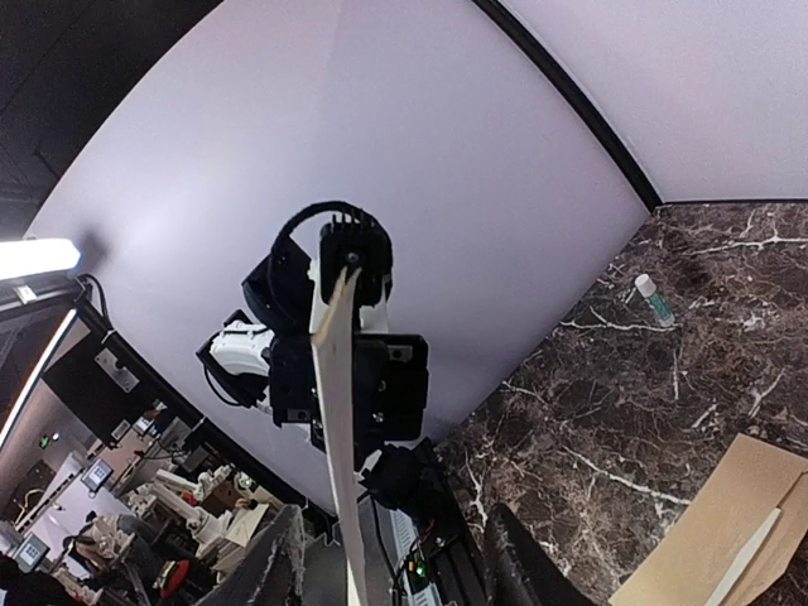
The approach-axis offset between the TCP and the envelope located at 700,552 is 10 cm.
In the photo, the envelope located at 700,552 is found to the right of the gripper.
